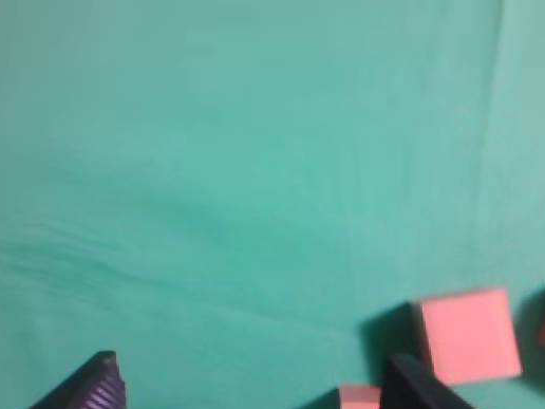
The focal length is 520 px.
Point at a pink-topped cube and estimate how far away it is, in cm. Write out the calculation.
Pixel: (468, 340)
Edge pixels: (458, 294), (475, 381)
Size in pixels = √((475 − 458)² + (381 − 294)²) = 89 px
Real size ≈ 3.3 cm
Distance from the camera = focal length × real size / size in pixels = 520 × 3.3 / 89 = 19.3 cm
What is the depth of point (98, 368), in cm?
10.4
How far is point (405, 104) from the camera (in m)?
0.23
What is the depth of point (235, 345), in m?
0.24
